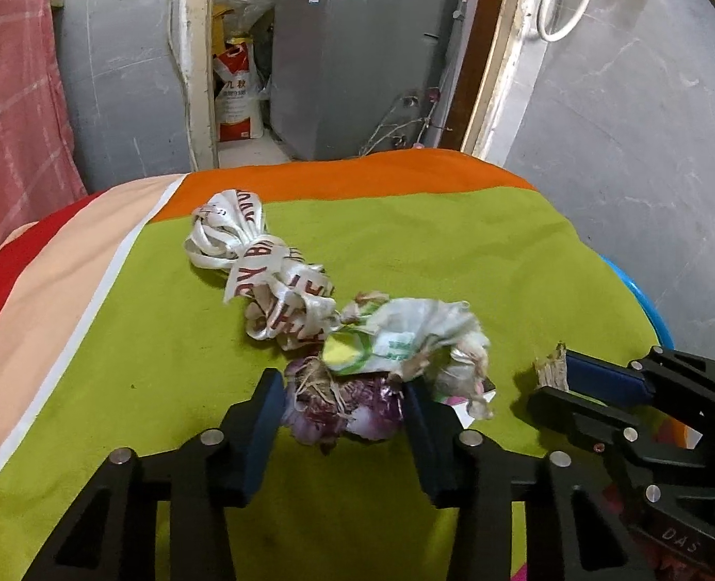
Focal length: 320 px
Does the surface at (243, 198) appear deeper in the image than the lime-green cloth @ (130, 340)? Yes
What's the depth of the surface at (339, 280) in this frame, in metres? The surface at (339, 280) sits about 0.152 m away.
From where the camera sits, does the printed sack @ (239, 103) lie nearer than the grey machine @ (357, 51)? No
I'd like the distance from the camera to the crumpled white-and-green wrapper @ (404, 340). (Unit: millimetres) It's roughly 91 mm from the lens.
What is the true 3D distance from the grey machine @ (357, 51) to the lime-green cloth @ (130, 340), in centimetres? They're about 101.9 cm apart.
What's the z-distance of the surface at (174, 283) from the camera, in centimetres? About 13.3 cm from the camera.
